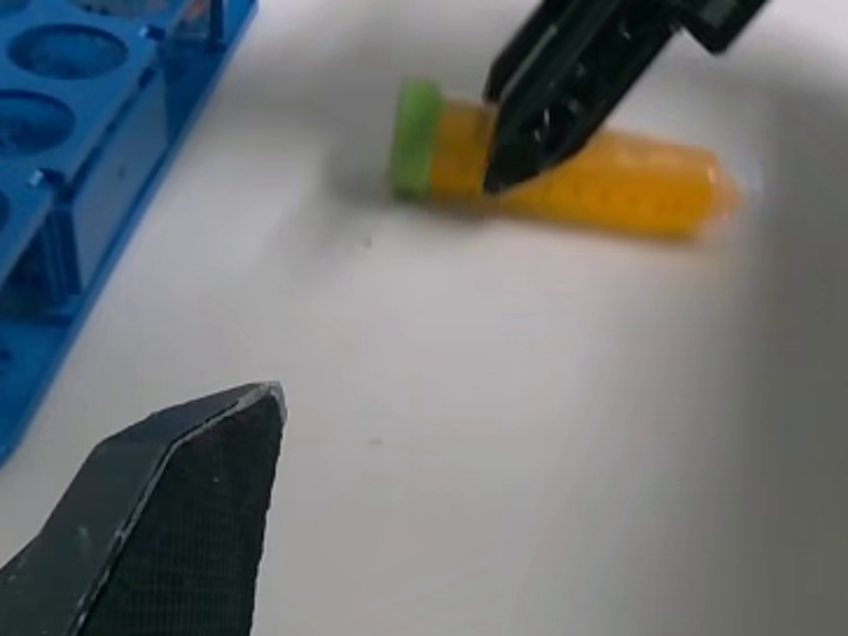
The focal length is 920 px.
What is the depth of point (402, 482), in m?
0.21
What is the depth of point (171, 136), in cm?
27.7
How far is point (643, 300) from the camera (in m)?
0.27
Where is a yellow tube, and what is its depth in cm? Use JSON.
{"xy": [634, 185], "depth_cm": 28.2}
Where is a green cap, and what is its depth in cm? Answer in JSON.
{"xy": [421, 99], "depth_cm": 27.0}
